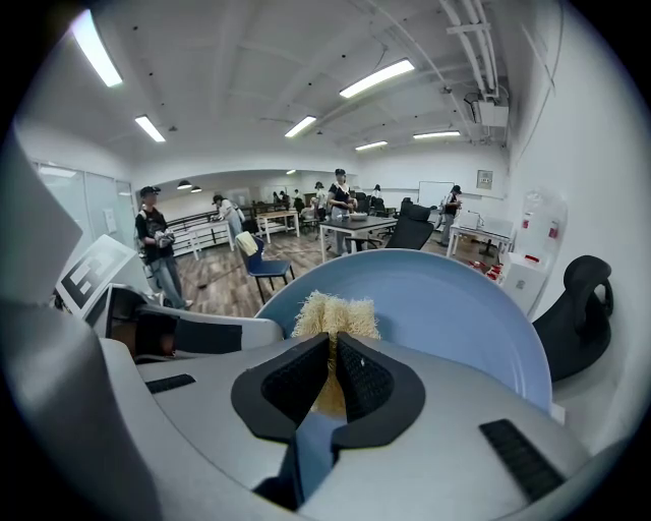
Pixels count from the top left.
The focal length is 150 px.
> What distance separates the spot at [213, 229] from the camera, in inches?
around 154.8 in
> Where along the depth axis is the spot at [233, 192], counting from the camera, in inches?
around 170.9 in
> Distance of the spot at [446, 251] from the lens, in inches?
around 122.2 in
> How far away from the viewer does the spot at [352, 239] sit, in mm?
around 1516 mm
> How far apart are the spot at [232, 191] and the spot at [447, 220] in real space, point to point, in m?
around 6.377 m
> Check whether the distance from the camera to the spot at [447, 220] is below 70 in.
nope
